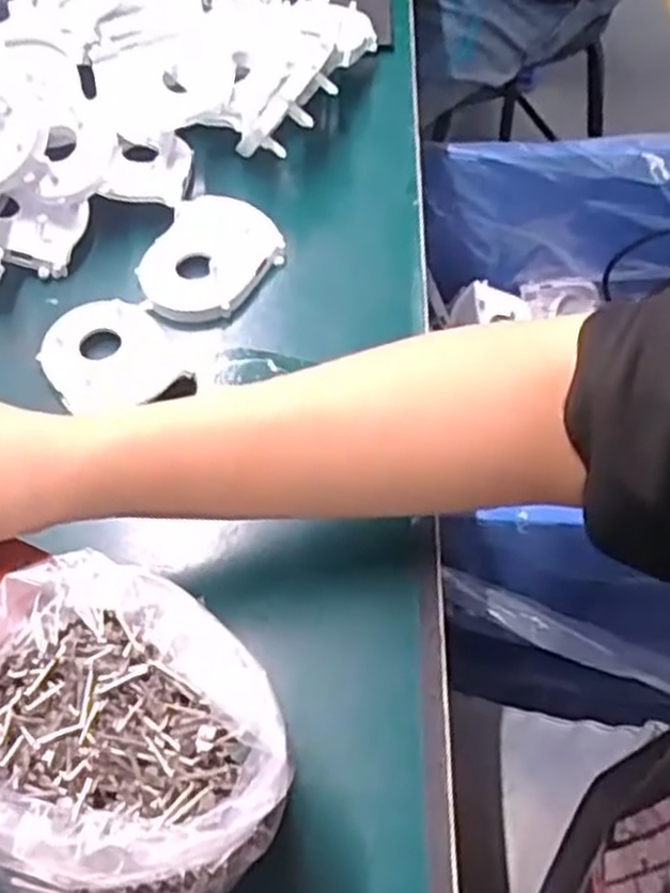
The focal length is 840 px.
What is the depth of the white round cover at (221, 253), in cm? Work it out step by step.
Endpoints: (256, 207), (154, 312)
True span ≈ 8.5 cm
Span in pixels = sqrt((256 - 154)^2 + (312 - 207)^2) = 146 px
Distance = focal length * true span / span in pixels = 840 * 8.5 / 146 = 48.9 cm
